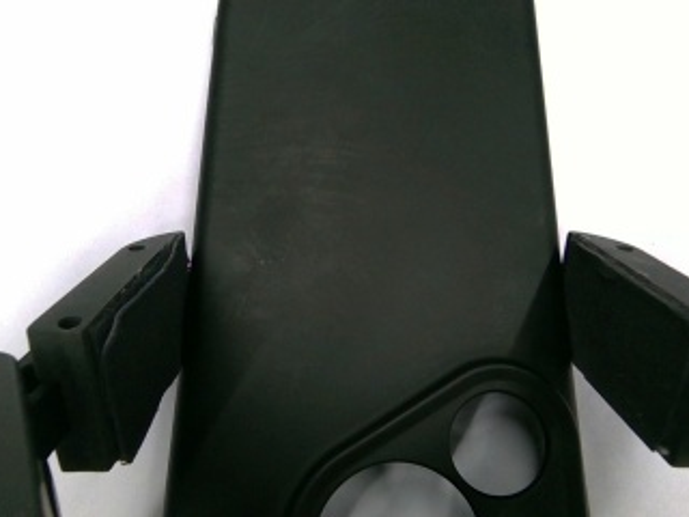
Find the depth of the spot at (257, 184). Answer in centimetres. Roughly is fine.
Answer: 9
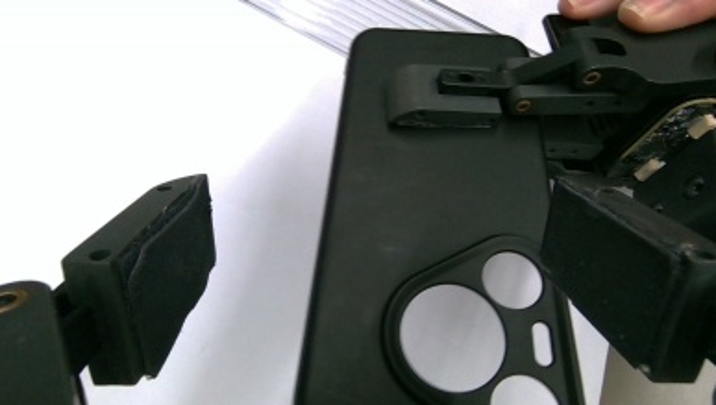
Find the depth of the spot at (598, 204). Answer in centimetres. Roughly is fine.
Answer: 7
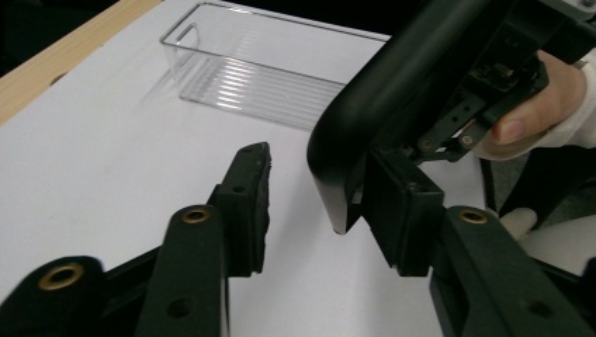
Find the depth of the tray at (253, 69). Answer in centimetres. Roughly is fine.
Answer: 30
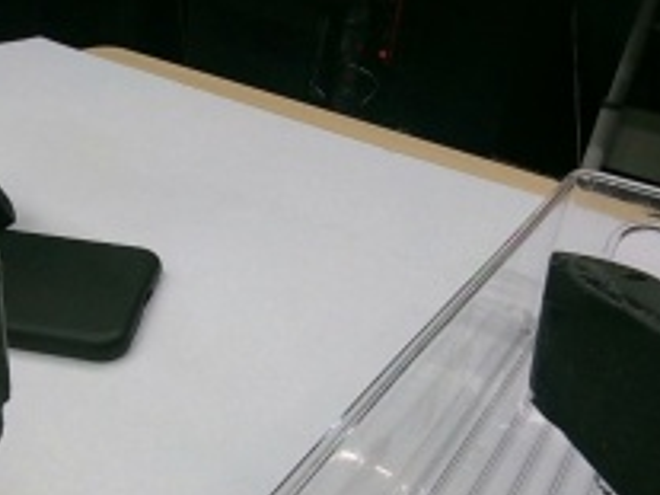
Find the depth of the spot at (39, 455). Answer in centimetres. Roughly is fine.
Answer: 22
